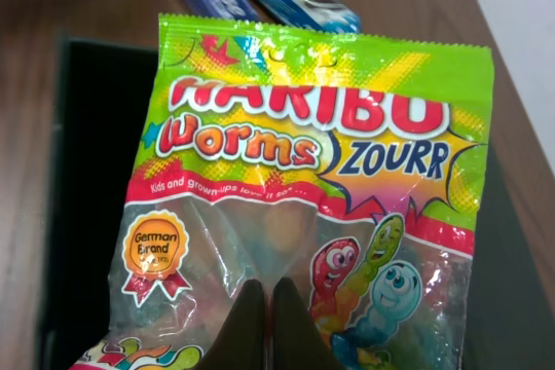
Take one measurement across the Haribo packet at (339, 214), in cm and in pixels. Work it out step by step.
Physical size ~ 12.8 cm
Endpoints: (127, 191), (474, 229)
Size in pixels = sqrt((474 - 127)**2 + (229 - 191)**2) = 349 px
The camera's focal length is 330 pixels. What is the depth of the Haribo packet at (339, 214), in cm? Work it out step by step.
Distance from the camera = focal length * physical size / size in pixels = 330 * 12.8 / 349 = 12.1 cm
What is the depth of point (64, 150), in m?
0.129
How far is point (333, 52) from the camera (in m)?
0.138
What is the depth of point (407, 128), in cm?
12.8
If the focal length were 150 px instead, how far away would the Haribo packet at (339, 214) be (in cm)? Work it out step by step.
Distance from the camera = focal length * physical size / size in pixels = 150 * 12.8 / 349 = 5.5 cm
